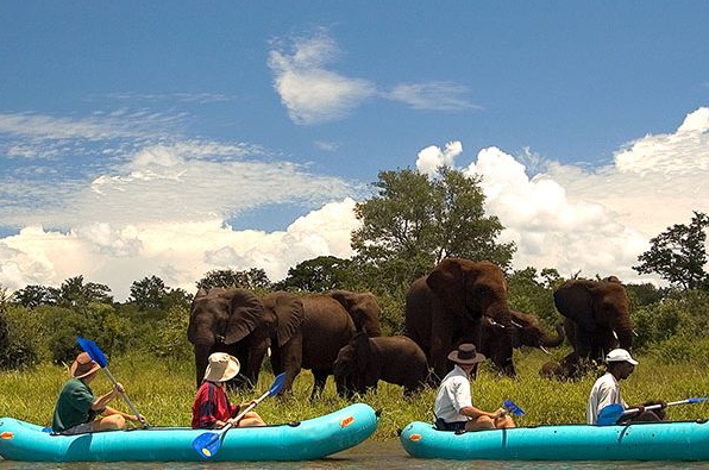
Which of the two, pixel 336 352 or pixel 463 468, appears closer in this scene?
pixel 463 468

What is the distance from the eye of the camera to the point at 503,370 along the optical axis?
20.9 m

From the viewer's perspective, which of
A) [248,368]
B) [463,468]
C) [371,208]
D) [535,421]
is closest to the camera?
[463,468]

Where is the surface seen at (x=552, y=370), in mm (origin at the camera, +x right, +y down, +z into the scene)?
(3385, 2318, 20192)

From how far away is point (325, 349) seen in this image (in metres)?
18.9

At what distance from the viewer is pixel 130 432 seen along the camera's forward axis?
11923mm

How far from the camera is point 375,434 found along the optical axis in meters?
14.2

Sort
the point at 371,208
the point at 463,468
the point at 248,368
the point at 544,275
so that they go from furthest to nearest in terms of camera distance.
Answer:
the point at 371,208 → the point at 544,275 → the point at 248,368 → the point at 463,468

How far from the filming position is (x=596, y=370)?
18.2 m

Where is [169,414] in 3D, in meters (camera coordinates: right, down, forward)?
(-2.30, 2.24, 14.82)

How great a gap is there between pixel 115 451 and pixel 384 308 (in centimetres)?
1640

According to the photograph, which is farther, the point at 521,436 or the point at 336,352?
the point at 336,352

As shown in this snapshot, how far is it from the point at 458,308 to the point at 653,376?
3.25m

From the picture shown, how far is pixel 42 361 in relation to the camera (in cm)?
2534

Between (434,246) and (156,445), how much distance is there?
109ft

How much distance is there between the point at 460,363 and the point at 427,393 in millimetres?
3233

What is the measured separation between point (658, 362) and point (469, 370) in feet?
36.1

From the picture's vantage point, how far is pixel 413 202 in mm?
45276

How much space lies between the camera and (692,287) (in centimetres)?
4952

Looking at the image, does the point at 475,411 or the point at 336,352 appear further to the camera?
the point at 336,352

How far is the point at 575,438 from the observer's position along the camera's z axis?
1137cm

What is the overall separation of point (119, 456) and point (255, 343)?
244 inches

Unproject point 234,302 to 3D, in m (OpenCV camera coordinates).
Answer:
(-1.80, 1.02, 17.90)
